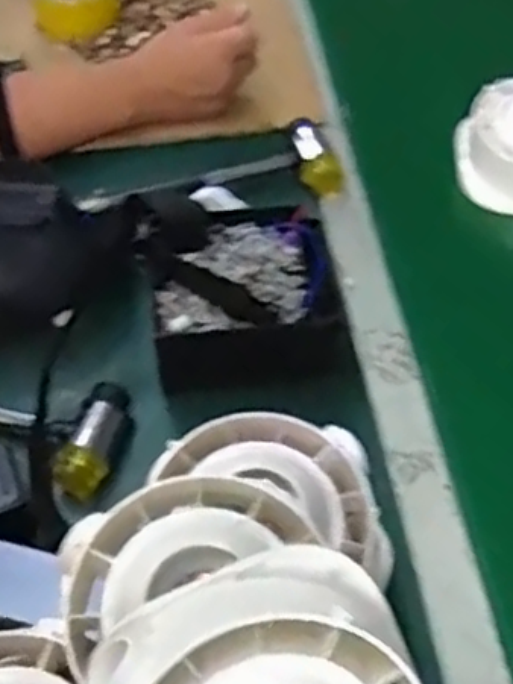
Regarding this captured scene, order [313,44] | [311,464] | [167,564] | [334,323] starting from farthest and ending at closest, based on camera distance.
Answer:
[313,44]
[334,323]
[311,464]
[167,564]

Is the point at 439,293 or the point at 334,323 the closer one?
the point at 334,323

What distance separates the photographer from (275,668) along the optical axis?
360mm

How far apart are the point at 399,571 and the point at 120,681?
0.27m

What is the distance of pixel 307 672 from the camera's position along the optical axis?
1.185 feet

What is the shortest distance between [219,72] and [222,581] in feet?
1.84

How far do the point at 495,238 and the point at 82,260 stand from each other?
37.4 cm

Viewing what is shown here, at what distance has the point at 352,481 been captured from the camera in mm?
523

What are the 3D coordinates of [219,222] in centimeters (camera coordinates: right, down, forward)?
(-2.8, -9.0, 69.5)

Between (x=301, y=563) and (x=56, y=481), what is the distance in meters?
0.26

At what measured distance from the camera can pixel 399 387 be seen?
0.69m

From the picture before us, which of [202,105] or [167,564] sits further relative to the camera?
[202,105]

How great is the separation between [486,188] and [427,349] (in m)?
0.15

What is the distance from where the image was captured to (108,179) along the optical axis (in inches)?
32.38

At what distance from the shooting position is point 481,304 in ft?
2.77

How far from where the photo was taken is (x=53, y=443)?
2.095ft

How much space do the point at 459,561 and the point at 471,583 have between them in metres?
0.02

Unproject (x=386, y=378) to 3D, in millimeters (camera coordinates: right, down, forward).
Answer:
(98, 28, 700)

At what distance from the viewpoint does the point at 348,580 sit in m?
0.41

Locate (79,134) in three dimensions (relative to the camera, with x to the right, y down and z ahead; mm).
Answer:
(-156, -183, 822)

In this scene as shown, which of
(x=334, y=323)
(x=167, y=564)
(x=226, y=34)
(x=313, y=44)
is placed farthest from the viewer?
(x=313, y=44)

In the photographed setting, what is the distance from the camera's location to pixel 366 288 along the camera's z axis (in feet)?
2.44

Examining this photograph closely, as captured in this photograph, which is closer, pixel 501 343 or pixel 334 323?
pixel 334 323
